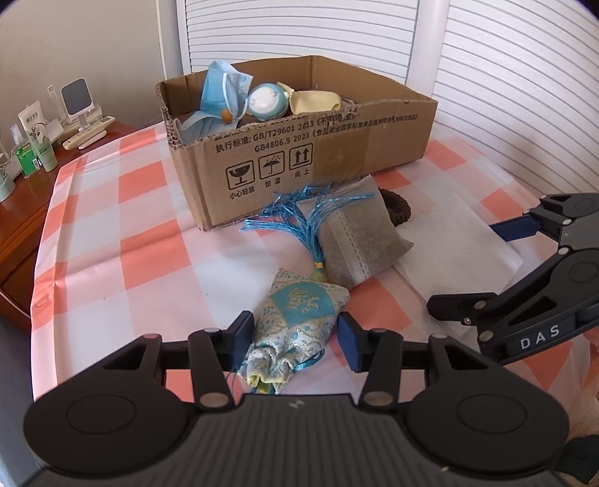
What depth does the camera see the spot at pixel (295, 169) at, in mm? -> About 206 millimeters
Distance from camera: which is greater, the spot at pixel (507, 319) or the spot at pixel (254, 103)? -> The spot at pixel (254, 103)
I'd like to know the distance between the spot at pixel (168, 105) and the spot at pixel (254, 103). (in mm) -> About 140 millimeters
what is the distance from camera to the spot at pixel (168, 105) minus the distance to the spot at pixel (285, 136)
(in mm) -> About 136 millimeters
Tell me the distance from the viewpoint to the spot at pixel (373, 220). (in mm) -> About 183 millimeters
Tell me the distance from the camera to the spot at pixel (486, 238). (in mm) -> About 205 millimeters
How far apart are the spot at pixel (295, 169) and the spot at pixel (285, 136) in real space, point to point, in mm? -> About 32 millimeters
